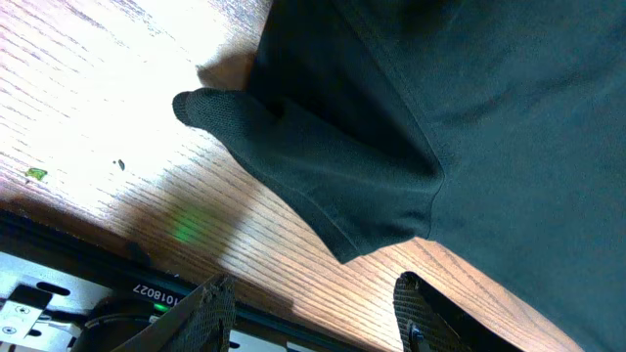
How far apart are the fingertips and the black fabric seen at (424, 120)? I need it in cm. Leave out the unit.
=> 13.1
